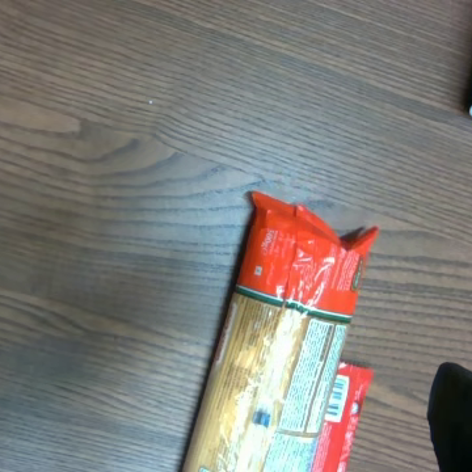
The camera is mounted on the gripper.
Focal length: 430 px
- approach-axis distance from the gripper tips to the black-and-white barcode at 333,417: 0.141 m
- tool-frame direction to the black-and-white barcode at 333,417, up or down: down
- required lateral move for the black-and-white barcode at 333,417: right
